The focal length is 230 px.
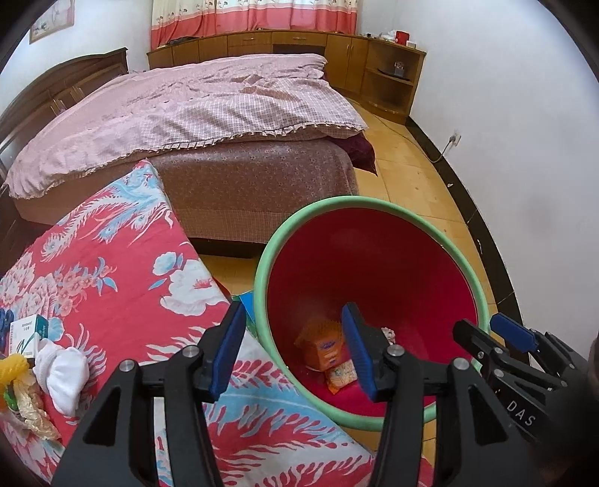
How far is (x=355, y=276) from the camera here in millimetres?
339

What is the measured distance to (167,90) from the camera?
813 millimetres

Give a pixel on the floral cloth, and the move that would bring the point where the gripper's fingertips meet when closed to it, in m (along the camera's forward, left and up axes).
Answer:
[112, 269], offset (0.040, 0.180, 0.013)

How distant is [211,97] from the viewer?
23.83 inches

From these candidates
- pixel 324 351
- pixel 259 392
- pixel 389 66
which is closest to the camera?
pixel 259 392

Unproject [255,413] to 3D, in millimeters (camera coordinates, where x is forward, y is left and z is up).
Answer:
(115, 26, -103)

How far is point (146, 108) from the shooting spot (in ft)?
2.178

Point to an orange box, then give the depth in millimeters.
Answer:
(324, 349), 339 millimeters

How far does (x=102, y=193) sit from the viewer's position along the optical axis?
24.0 cm

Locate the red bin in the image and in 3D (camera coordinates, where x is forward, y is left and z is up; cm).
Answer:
[284, 239], at (22.0, 1.2, 0.8)

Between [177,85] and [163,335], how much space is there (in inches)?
49.67

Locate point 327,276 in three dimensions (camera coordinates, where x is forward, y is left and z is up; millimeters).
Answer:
(325, -44, -40)

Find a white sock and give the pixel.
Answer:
(64, 374)

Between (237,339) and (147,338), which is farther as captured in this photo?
(147,338)

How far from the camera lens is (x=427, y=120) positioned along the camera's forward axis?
4.628ft

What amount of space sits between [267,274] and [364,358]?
0.441 feet

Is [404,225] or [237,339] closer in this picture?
[237,339]

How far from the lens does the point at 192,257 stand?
186 millimetres

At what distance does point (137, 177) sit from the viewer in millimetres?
258

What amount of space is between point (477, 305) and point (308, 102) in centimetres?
53.4
